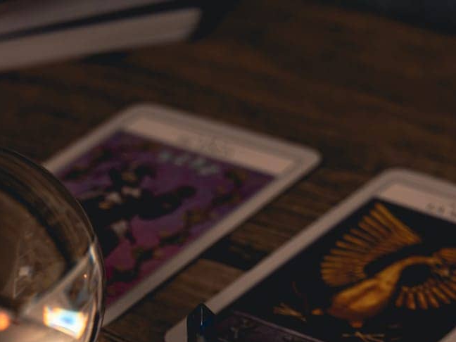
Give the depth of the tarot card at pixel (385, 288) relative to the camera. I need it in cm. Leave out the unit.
57.6
